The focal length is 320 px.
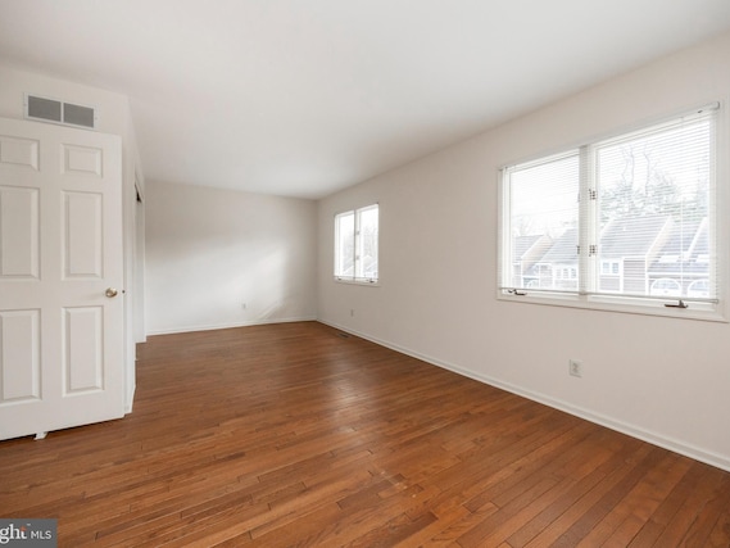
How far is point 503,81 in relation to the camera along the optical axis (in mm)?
2437

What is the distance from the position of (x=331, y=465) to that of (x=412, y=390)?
133 centimetres

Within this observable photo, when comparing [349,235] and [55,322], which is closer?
[55,322]

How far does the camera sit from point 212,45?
2.14 metres

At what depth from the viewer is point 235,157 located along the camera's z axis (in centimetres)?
437

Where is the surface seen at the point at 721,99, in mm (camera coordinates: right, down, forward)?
(2194, -1070, 1864)

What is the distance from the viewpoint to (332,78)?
248 cm

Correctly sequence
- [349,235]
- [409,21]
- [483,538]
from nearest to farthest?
[483,538], [409,21], [349,235]

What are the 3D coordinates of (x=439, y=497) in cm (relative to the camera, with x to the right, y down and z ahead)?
(40, 117, 166)

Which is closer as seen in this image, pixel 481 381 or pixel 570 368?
pixel 570 368

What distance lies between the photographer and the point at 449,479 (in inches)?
71.0

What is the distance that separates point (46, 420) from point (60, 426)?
10cm

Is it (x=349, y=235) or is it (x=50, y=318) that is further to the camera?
(x=349, y=235)

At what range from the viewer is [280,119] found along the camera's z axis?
10.6ft

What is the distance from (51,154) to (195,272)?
150 inches

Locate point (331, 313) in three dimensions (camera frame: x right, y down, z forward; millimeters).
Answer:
(-651, 812, 6549)

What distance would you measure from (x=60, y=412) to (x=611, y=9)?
14.5ft

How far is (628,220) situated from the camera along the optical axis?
7.53 ft

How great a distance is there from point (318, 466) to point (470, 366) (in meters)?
2.11

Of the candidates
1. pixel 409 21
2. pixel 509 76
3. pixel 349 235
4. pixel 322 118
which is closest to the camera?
pixel 409 21

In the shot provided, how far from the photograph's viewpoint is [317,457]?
80.6 inches

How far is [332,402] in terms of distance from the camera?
2.87m

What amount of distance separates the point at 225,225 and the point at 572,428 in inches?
241
